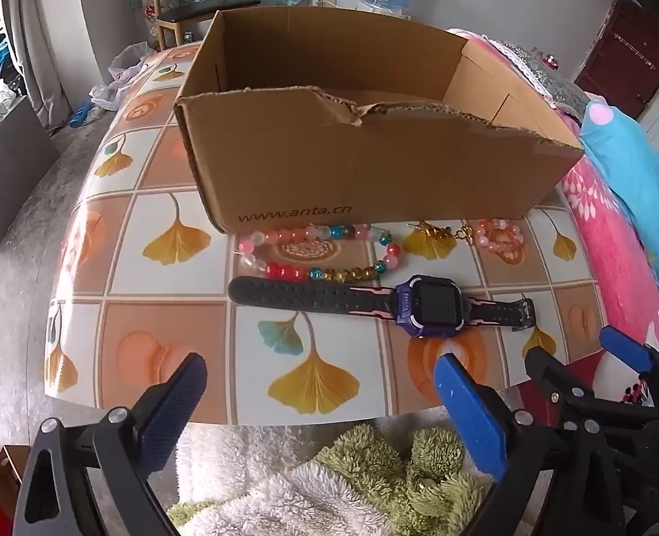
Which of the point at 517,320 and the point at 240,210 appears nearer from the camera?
the point at 240,210

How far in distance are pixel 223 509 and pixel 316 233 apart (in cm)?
19.9

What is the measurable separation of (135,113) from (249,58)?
154 millimetres

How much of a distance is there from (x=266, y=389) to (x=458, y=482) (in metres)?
0.145

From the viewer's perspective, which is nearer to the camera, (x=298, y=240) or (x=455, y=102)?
(x=298, y=240)

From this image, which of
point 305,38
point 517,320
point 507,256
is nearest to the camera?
point 517,320

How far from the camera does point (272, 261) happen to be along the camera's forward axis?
188 mm

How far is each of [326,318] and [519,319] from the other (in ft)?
0.519

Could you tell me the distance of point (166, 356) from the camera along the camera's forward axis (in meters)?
0.149

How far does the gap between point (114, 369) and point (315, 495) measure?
0.500 feet

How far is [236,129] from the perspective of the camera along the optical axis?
112mm

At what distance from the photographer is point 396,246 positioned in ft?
0.655

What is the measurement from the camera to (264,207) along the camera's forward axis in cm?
17.1

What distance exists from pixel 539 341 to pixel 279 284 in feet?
0.738

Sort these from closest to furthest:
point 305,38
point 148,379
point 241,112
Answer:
point 241,112 → point 148,379 → point 305,38

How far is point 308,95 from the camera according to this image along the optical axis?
10.3 centimetres

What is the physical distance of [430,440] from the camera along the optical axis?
0.160 metres

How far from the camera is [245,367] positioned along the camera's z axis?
0.155 m

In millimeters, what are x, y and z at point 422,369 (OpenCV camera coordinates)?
(61, 65, 170)

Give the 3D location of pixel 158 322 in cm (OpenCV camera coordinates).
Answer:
(-11.1, 3.4, 15.7)

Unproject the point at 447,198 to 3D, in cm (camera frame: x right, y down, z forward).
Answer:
(8.9, -5.3, 19.6)

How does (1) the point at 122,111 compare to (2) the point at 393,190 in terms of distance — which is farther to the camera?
(1) the point at 122,111

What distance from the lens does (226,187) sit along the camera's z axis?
0.479ft
